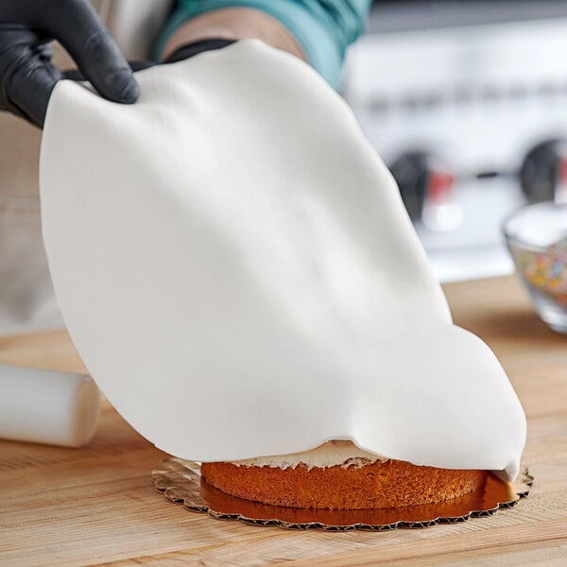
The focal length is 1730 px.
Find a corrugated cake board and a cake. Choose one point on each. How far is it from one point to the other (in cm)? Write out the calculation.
Corrugated cake board: at (288, 518), depth ≈ 93.1 cm
Cake: at (340, 480), depth ≈ 93.5 cm
Difference across the image ≈ 3.4 cm
Depth difference = 93.5 − 93.1 = 0.4 cm
Total distance = √(difference across the image² + depth difference²) = √(3.4² + 0.4²) = 3.4 cm
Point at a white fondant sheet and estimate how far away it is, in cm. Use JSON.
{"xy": [256, 275], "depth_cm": 94.3}
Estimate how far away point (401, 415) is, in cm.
91.9
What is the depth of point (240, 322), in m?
0.936
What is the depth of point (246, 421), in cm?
92.8
